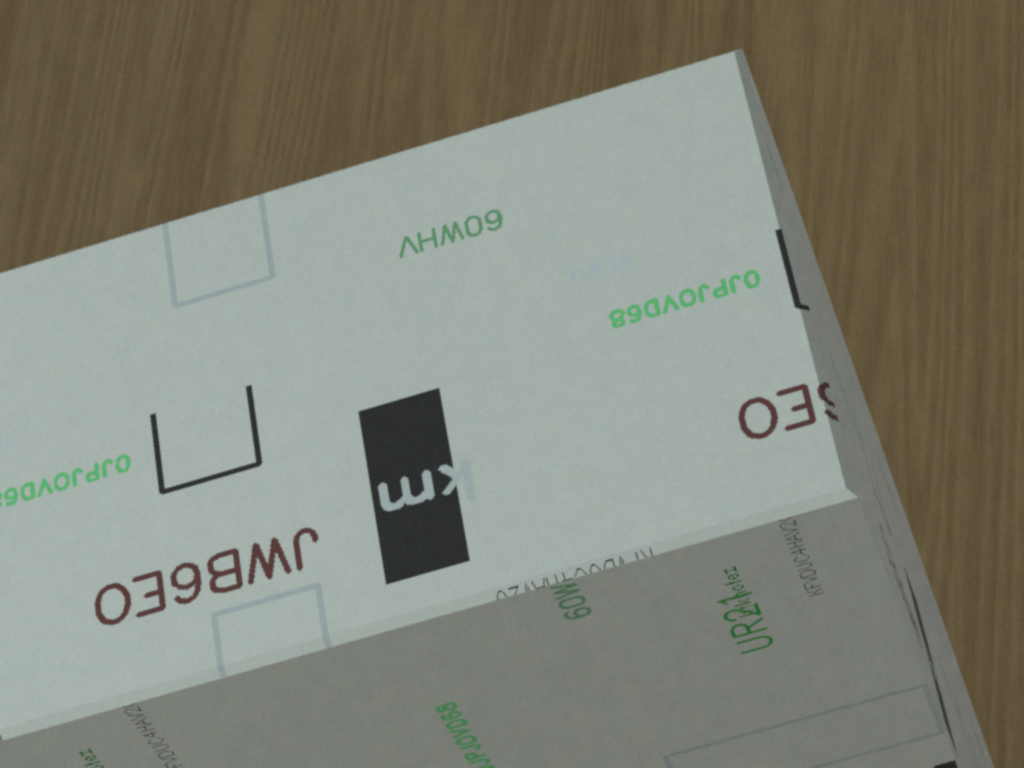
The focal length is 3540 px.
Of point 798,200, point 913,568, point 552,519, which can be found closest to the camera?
point 552,519

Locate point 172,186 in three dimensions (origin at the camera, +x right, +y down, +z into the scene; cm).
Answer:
(-7.2, -4.2, 75.2)

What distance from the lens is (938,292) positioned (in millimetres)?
684

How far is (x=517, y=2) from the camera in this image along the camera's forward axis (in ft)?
2.472

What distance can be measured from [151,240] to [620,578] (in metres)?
0.064

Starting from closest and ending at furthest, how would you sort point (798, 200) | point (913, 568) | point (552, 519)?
point (552, 519)
point (913, 568)
point (798, 200)

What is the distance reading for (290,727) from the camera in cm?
32.7

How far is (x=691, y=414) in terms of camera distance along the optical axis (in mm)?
319

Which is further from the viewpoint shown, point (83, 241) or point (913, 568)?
point (83, 241)

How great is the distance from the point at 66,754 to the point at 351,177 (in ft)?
0.207

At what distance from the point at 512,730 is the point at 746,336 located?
4.4 centimetres

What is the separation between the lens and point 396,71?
752mm

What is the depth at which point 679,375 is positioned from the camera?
322 mm

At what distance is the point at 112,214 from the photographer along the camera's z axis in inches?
29.61

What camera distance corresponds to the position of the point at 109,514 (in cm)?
33.1

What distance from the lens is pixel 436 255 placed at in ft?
1.105

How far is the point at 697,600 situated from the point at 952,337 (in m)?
0.365

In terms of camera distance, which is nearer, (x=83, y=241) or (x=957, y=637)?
(x=957, y=637)

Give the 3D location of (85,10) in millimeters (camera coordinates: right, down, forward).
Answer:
(-95, -83, 786)

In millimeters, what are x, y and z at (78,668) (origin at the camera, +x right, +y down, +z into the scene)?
(-39, 26, 322)

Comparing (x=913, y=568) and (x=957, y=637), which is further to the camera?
(x=957, y=637)

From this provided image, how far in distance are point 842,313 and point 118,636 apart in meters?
0.380

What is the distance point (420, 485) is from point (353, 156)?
424mm
